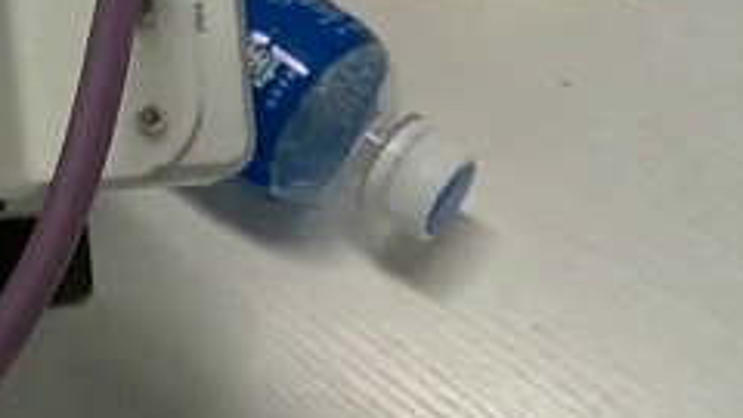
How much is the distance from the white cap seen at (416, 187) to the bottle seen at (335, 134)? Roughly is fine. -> about 3 cm
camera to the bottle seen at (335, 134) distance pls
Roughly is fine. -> about 38 cm
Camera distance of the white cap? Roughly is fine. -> about 37 cm
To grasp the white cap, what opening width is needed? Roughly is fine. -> about 3 cm
